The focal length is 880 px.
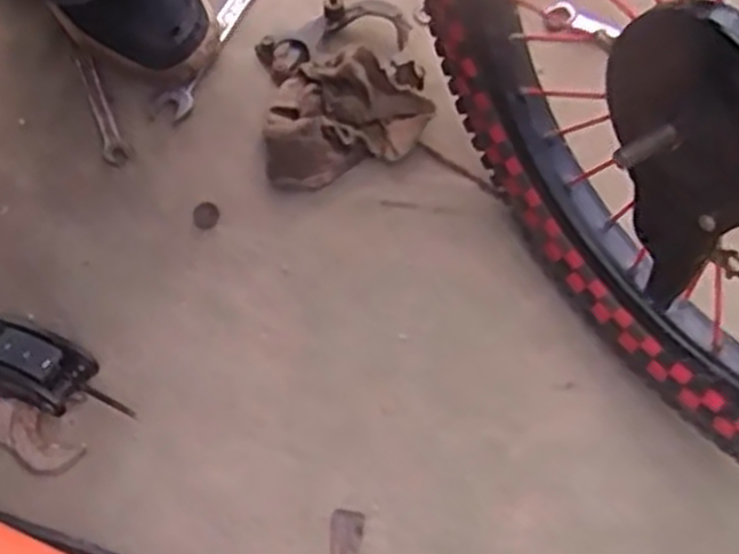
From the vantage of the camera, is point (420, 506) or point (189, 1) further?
point (189, 1)

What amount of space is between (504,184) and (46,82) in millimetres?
350

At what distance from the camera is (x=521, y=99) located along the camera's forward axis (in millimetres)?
584

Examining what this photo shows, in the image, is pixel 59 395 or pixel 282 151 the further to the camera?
pixel 282 151

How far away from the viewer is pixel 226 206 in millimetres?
626

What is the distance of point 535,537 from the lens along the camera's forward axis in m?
0.562

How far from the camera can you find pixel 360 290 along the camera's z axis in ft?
2.004

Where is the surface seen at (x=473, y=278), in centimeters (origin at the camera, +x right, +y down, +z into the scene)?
(6.9, 0.1, 62.6)

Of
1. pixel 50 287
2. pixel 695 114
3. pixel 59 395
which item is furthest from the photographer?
pixel 50 287

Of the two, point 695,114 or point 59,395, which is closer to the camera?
point 695,114

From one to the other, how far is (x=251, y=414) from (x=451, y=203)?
210 mm

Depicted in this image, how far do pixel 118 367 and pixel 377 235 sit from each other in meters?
0.202

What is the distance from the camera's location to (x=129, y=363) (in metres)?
0.575

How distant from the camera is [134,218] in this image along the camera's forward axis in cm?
61.7

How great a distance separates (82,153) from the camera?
0.628 meters

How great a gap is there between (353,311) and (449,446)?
109 millimetres

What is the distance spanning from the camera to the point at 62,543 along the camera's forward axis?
20.54 inches

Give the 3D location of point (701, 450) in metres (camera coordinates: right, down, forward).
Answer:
(0.207, 0.110, 0.592)

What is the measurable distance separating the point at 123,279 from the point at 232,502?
16.9 cm

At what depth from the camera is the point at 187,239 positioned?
24.46 inches

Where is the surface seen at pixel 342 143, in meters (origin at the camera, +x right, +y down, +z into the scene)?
(-0.022, -0.096, 0.632)

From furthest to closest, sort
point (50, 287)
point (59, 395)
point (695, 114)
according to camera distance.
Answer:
point (50, 287) > point (59, 395) > point (695, 114)

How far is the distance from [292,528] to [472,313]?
7.41 inches
